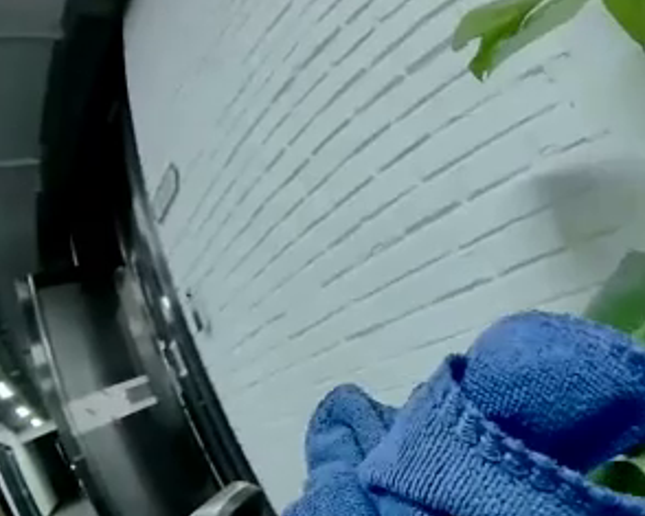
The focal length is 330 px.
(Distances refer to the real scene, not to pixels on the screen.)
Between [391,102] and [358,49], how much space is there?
16.1 cm

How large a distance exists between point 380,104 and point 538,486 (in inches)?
27.84

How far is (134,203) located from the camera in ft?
5.441

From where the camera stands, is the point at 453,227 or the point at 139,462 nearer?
the point at 453,227

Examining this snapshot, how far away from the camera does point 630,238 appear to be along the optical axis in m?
0.357

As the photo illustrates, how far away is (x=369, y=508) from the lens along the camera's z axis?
2.95 inches

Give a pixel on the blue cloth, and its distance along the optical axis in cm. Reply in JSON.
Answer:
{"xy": [479, 453], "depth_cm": 6.2}

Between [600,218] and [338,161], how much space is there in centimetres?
52.0

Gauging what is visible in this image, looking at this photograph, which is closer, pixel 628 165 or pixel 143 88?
pixel 628 165

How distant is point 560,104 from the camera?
0.425 m

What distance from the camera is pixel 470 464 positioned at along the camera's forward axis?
0.062 metres

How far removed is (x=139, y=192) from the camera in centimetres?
165.9

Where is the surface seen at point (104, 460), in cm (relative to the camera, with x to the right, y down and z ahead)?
(-204.1, 159.9, 245.5)

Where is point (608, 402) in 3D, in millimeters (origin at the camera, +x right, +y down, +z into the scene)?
(66, 31, 54)

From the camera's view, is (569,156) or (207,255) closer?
(569,156)

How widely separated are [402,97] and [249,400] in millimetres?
1048

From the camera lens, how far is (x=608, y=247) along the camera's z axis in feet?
1.245

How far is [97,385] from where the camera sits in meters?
2.713
